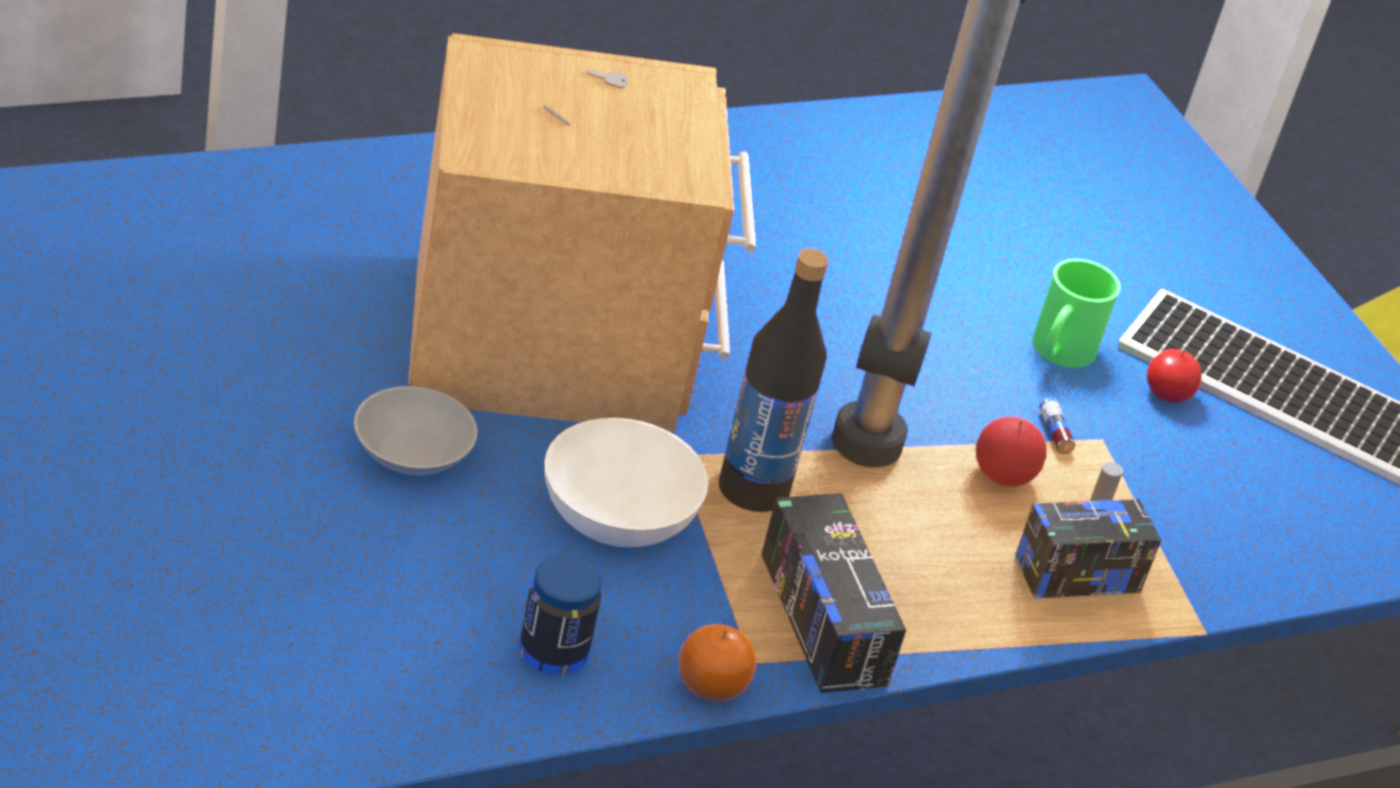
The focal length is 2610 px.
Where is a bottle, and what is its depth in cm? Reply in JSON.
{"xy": [777, 395], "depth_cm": 257.9}
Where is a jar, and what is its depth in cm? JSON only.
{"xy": [560, 615], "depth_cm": 239.6}
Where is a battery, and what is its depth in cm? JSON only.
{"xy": [1057, 426], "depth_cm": 284.3}
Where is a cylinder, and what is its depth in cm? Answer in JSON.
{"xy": [1107, 482], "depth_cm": 275.3}
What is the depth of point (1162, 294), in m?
3.079
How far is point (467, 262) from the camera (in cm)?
259.8
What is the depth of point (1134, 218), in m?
3.218
